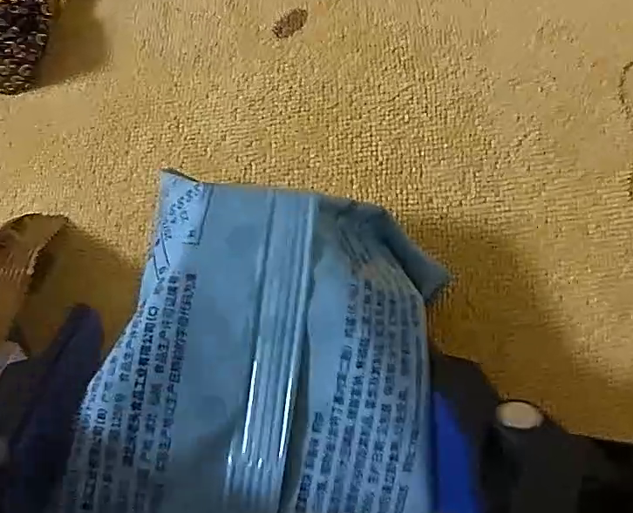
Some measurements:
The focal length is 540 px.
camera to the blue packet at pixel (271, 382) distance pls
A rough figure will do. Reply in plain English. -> The distance between the lens and the blue packet at pixel (271, 382) is 9 cm.
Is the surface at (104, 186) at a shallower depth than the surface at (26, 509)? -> nope
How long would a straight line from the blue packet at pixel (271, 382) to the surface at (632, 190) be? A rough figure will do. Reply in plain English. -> The blue packet at pixel (271, 382) and the surface at (632, 190) are 11 cm apart.
